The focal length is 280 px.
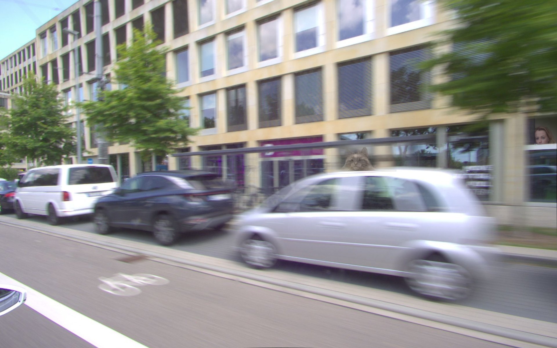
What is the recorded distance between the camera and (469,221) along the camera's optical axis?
3.32m

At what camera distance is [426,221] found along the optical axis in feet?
11.6

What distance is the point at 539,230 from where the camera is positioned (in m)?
7.46

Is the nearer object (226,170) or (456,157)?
(456,157)

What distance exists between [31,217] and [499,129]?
1953 centimetres

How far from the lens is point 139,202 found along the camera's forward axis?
22.7 ft

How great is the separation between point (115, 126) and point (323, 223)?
13246mm

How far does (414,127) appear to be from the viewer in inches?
543

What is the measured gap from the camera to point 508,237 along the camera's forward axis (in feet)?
23.0

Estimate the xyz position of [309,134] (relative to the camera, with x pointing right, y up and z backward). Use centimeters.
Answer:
(179, 248, -1642)

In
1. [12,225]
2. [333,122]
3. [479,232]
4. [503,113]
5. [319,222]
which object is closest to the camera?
[479,232]

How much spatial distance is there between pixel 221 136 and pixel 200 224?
47.7 feet

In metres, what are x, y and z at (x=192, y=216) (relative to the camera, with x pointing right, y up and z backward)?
(-1.88, -0.77, -6.20)

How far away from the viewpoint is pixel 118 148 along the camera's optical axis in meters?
26.9

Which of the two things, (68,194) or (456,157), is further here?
(456,157)

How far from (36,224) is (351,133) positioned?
14.0 meters

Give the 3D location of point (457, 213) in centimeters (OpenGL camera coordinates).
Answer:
(211, -38, -337)

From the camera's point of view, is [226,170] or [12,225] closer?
[12,225]

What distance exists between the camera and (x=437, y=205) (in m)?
3.48

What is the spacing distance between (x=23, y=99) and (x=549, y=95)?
27.5 metres

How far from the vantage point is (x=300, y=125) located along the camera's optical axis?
16.7 m

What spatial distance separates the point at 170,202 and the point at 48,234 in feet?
15.4

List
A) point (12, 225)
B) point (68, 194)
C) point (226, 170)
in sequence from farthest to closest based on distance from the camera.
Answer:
point (226, 170), point (12, 225), point (68, 194)
